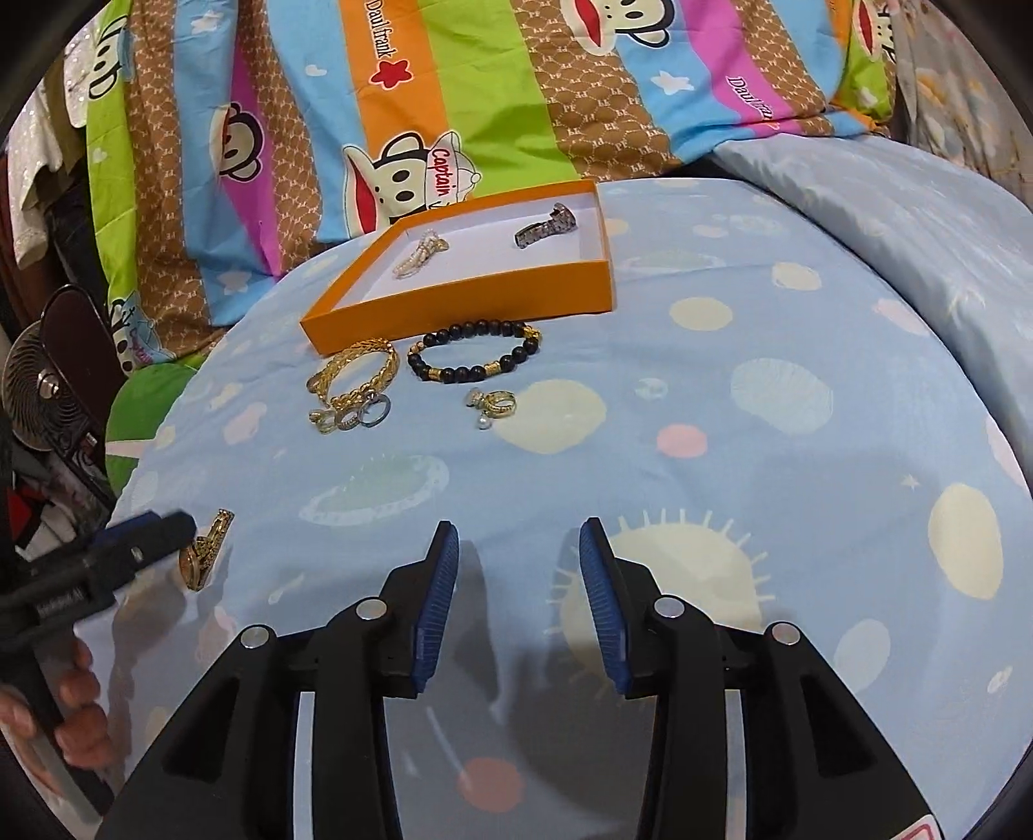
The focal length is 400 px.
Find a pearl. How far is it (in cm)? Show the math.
Location: (494, 408)
Edges: (476, 410), (511, 392)
Span in pixels = √((511 - 476)² + (410 - 392)²) = 39 px
Actual span ≈ 1.8 cm
Distance from the camera = focal length × actual span / span in pixels = 400 × 1.8 / 39 = 18.5 cm
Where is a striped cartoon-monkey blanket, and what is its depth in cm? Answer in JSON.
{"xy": [491, 97], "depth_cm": 43.2}
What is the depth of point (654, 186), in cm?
36.7
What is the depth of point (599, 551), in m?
0.100
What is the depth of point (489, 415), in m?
0.181
